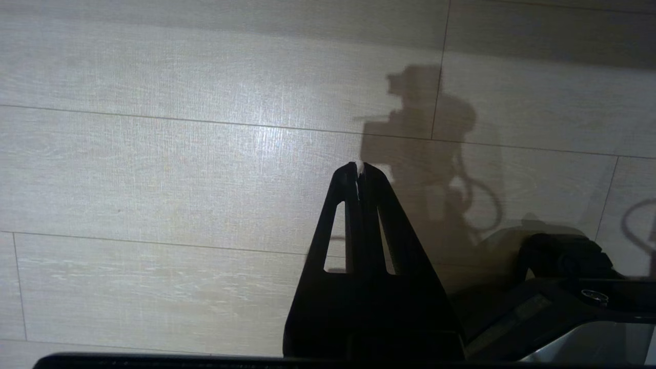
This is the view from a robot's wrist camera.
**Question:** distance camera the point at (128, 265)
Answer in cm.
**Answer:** 53.9 cm

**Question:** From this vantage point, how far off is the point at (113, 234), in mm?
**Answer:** 527 mm

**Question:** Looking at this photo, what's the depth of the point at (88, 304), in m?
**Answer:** 0.554 m

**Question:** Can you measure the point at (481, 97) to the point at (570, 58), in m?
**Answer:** 0.132 m

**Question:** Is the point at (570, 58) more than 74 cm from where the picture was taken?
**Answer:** no

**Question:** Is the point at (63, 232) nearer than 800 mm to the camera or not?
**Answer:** yes

